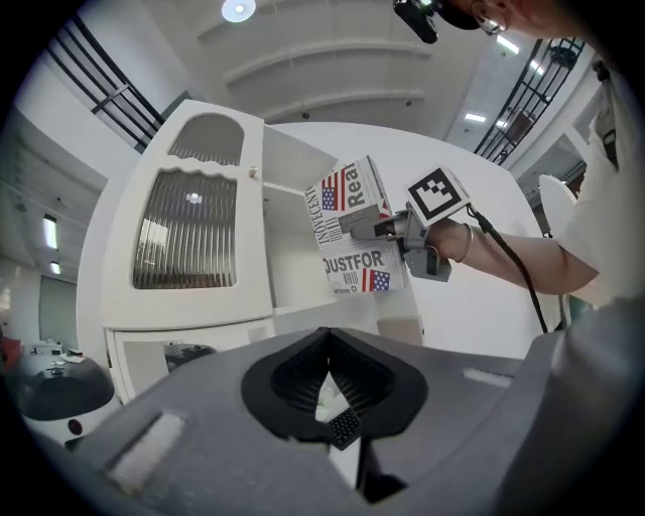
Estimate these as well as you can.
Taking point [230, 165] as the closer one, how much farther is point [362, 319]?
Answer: 20.7 in.
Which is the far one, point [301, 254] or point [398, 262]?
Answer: Point [301, 254].
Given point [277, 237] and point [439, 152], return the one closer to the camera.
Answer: Point [277, 237].
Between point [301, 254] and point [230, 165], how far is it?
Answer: 17.6 in.
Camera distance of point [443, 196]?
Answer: 6.2 in.
